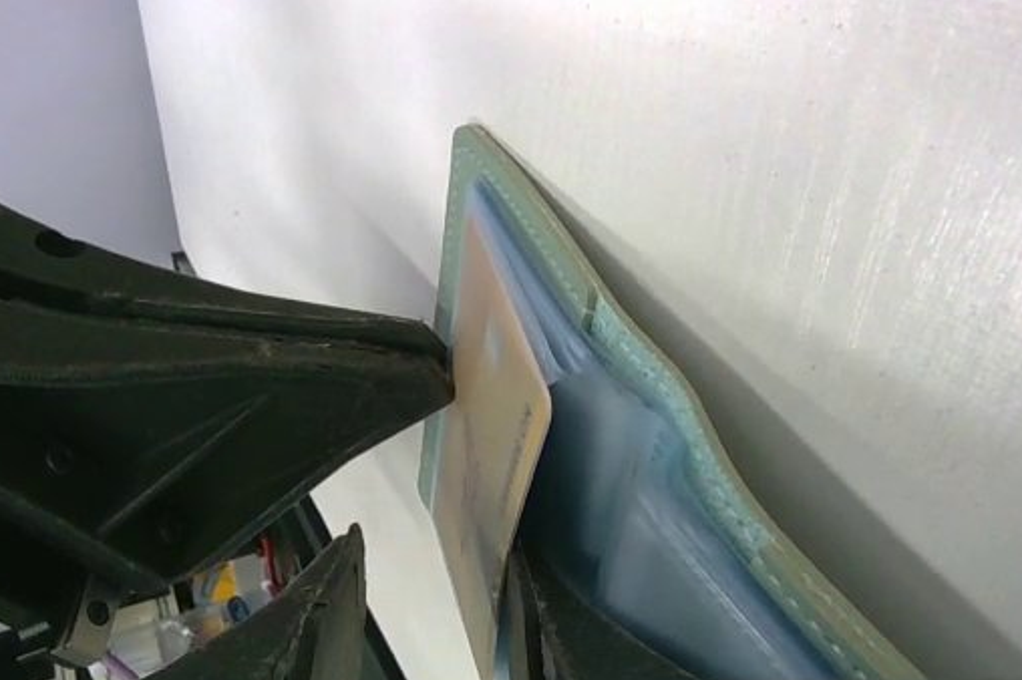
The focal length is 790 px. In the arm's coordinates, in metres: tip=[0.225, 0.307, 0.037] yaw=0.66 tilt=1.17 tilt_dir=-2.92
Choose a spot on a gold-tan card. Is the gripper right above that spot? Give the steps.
Gold-tan card: pixel (493, 425)
Where the gripper would land: (481, 540)
Offset right in the picture ≈ 0.002 m
Offset up in the picture ≈ 0.025 m
Picture right, in the arm's axes = (cos(yaw), sin(yaw)) = (cos(0.66), sin(0.66)) = (0.790, 0.613)
Picture up, in the arm's axes = (-sin(yaw), cos(yaw)) = (-0.613, 0.790)
Move = offset right × picture right + offset up × picture up = 0.002 × (0.790, 0.613) + 0.025 × (-0.613, 0.790) = (-0.014, 0.021) m
Goal = tip + move = (0.225, 0.307) + (-0.014, 0.021) = (0.211, 0.328) m
Length of the move = √((-0.014)² + 0.021²) = 0.025 m
Lined up (within 0.02 m)? 0.025 ≥ 0.02, so no
